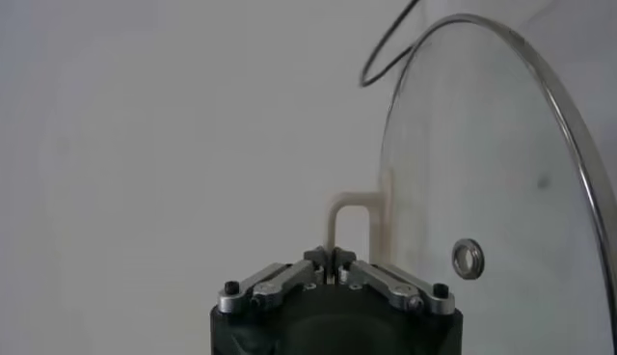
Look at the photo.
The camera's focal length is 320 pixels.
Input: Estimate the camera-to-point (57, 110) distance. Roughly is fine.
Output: About 53 centimetres.
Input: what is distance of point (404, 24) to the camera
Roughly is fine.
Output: About 50 centimetres.
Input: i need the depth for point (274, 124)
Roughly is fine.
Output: About 51 centimetres.
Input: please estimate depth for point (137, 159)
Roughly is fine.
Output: About 53 centimetres.
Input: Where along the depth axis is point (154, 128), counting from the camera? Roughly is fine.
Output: About 52 centimetres.
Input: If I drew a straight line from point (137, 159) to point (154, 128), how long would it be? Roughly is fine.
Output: About 6 centimetres.
